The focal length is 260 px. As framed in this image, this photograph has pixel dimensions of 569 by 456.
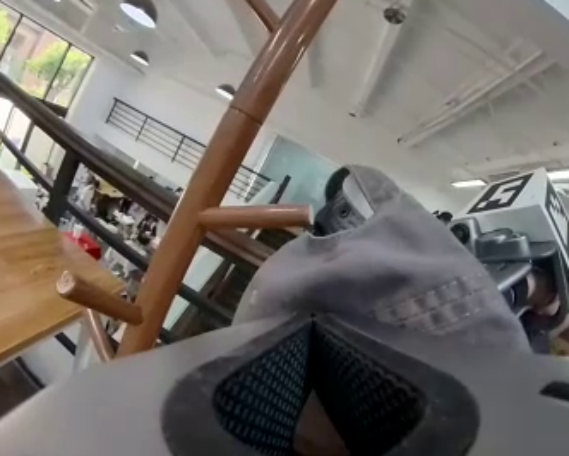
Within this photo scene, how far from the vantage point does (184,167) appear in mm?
6009

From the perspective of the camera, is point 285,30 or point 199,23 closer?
point 285,30

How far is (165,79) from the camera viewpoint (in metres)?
5.429

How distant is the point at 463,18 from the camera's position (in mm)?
1763

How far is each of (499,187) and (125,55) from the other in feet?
24.060

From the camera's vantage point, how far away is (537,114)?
7.483 ft

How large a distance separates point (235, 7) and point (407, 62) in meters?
2.927

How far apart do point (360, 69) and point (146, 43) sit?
4883mm

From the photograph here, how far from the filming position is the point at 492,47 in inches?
73.54

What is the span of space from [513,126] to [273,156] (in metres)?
4.899

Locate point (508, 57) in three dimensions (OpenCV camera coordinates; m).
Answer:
(2.483, -1.834, 1.856)

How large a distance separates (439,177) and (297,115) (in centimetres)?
368.7

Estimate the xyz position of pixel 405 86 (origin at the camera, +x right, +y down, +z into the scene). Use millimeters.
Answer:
(1962, -2288, 3526)

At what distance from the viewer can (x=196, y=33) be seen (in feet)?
14.343

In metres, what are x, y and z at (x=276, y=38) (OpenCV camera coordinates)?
(-0.009, -0.146, 0.168)

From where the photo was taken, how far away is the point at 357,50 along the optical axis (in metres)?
3.281

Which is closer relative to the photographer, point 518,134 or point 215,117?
point 518,134

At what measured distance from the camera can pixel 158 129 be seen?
583.0cm

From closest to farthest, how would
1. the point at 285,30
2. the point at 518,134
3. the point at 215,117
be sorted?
the point at 285,30, the point at 518,134, the point at 215,117

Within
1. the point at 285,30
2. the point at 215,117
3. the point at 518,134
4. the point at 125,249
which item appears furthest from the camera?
the point at 215,117

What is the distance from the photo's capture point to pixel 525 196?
152 millimetres

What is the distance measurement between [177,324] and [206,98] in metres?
4.834

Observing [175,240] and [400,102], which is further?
[400,102]
